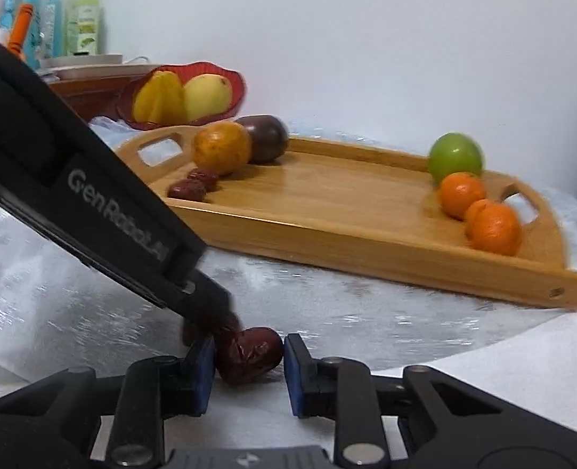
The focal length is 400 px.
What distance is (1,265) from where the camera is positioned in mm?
208

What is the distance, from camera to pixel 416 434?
0.247 feet

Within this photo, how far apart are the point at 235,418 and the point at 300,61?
2.475 ft

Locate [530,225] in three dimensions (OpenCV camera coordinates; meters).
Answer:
(0.189, -0.008, 0.268)

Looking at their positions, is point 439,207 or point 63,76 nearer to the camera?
point 439,207

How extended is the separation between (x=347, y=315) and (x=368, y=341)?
0.82 inches

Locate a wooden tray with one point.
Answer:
[361,225]

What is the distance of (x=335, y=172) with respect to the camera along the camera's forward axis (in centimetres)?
39.2

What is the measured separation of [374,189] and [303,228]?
0.15m

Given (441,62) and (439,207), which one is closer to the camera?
(439,207)

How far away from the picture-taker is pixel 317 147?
0.45 metres

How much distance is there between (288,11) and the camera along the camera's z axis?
2.377ft

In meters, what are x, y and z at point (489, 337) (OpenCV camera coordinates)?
(0.109, 0.054, 0.189)

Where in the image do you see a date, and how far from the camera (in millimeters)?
(249, 354), 130 millimeters

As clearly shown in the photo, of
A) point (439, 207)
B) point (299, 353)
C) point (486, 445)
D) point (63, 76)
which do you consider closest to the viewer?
point (486, 445)

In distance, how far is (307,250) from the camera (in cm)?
23.1

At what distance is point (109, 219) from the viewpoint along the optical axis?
0.07 meters

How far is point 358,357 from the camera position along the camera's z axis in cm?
17.4

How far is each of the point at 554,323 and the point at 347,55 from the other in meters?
0.68
